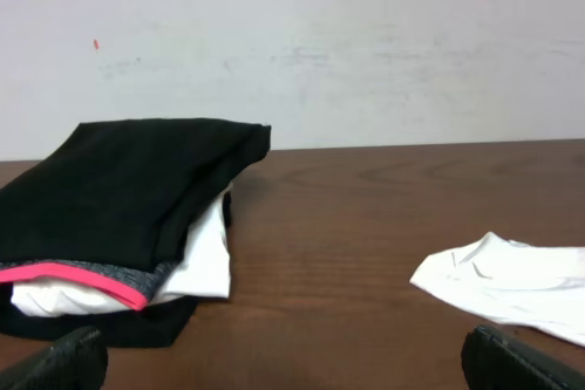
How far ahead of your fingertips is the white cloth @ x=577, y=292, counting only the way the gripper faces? 18.3 centimetres
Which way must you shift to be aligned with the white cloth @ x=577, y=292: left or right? right
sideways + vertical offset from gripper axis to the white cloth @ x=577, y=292 24.3 centimetres to the right, then 12.7 centimetres down
